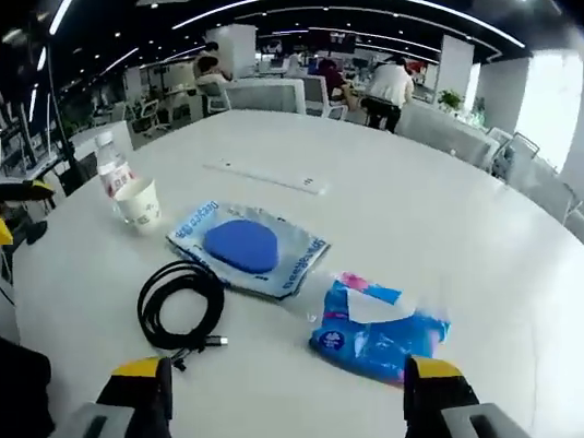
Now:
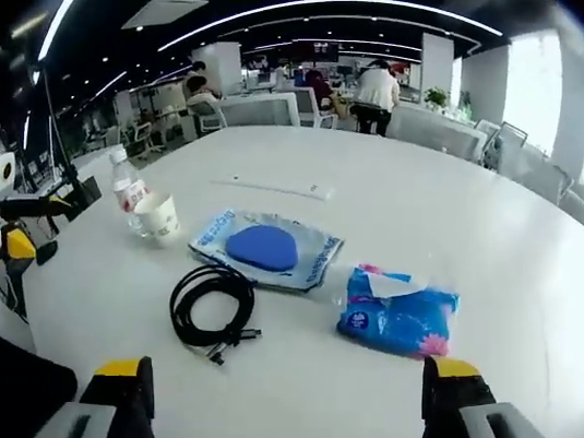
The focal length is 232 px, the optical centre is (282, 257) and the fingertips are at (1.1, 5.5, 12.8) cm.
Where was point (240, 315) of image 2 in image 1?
[207, 319]
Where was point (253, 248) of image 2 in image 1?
[232, 245]
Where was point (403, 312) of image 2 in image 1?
[385, 334]
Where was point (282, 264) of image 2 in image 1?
[259, 266]
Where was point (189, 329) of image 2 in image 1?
[156, 330]
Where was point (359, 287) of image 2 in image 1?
[337, 303]
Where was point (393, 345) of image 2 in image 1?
[370, 370]
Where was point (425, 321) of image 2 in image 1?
[408, 347]
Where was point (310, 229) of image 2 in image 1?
[296, 228]
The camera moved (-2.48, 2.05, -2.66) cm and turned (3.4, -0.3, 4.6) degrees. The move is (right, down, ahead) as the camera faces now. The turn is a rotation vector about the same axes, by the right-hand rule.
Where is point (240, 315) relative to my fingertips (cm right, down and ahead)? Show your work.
Match in image 1: (207, 319)
Lens distortion: too large to triangulate
Depth ≈ 25.1 cm
Right of the camera ≈ -4.8 cm
Down from the camera ≈ 6.5 cm
From the fingertips = (right, down, depth) − fingertips = (-4.8, 6.5, 25.1) − (1.1, 5.5, 12.8) = (-5.9, 1.0, 12.3) cm
Between the fingers? no
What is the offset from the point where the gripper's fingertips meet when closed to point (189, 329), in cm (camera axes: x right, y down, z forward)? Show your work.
Match in image 1: (156, 330)
Lens distortion: too large to triangulate
Depth ≈ 24.5 cm
Right of the camera ≈ -10.9 cm
Down from the camera ≈ 8.3 cm
From the fingertips = (right, down, depth) − fingertips = (-10.9, 8.3, 24.5) − (1.1, 5.5, 12.8) = (-12.0, 2.8, 11.7) cm
Between the fingers? no
